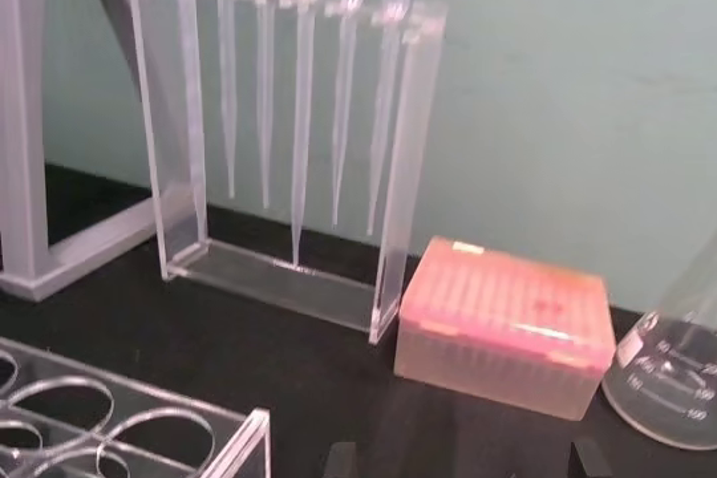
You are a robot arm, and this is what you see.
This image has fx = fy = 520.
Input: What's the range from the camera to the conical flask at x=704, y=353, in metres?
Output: 0.269
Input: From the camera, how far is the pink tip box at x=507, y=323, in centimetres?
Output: 28.4
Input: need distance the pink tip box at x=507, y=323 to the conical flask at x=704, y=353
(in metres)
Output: 0.102
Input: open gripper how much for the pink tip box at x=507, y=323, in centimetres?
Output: 11.8
